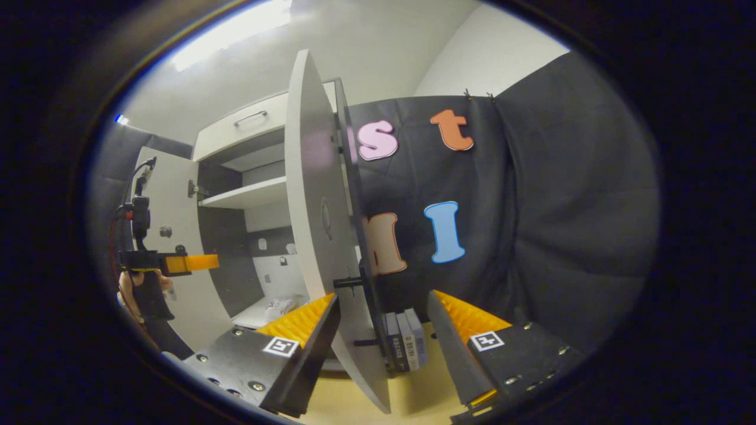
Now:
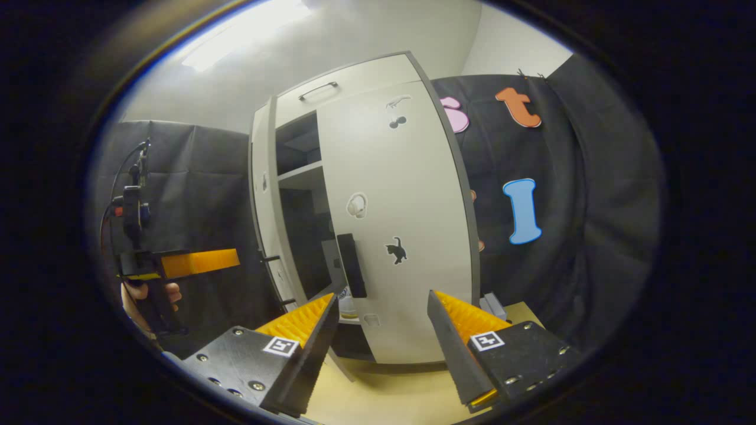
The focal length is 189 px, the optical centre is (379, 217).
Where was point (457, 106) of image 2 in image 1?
[389, 130]
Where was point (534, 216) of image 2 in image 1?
[457, 236]
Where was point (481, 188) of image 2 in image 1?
[401, 211]
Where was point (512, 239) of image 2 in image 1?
[435, 259]
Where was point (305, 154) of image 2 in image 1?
[239, 174]
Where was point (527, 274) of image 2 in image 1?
[453, 291]
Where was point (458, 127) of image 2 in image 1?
[386, 151]
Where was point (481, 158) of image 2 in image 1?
[404, 182]
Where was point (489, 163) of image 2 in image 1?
[412, 186]
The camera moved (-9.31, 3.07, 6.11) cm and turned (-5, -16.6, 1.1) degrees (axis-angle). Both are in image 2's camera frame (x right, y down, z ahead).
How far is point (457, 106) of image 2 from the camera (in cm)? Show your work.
Match in image 1: (389, 130)
Lens distortion: too large to triangulate
Estimated depth ≈ 70.3 cm
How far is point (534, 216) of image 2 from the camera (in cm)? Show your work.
Match in image 1: (457, 236)
Lens distortion: too large to triangulate
Estimated depth ≈ 60.1 cm
